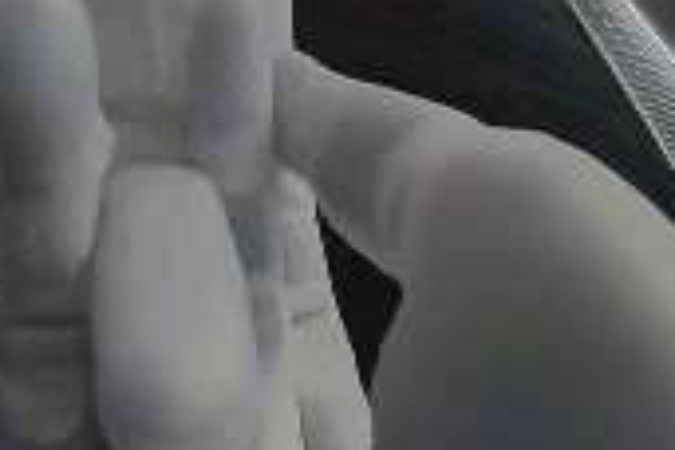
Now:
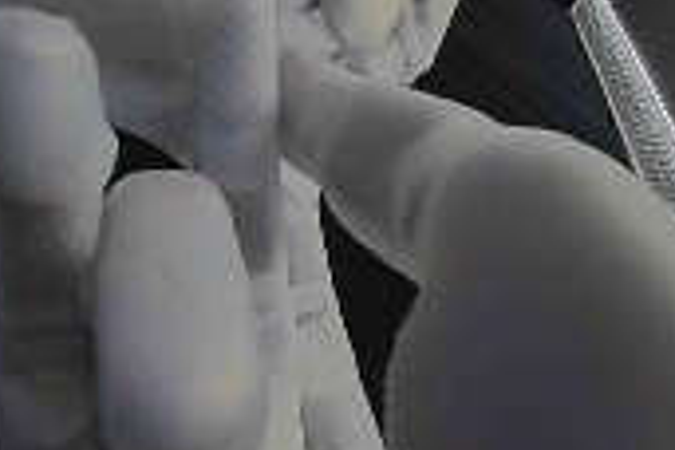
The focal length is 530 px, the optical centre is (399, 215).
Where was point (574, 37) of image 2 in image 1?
out of view
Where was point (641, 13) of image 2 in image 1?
out of view
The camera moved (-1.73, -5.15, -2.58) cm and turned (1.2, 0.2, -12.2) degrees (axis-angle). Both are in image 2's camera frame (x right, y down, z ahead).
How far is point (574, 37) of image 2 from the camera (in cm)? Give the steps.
In image 1: out of view, so can't triangulate
Depth ≈ 234.3 cm
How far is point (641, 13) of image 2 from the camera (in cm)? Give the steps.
In image 1: out of view, so can't triangulate
Depth ≈ 216.3 cm
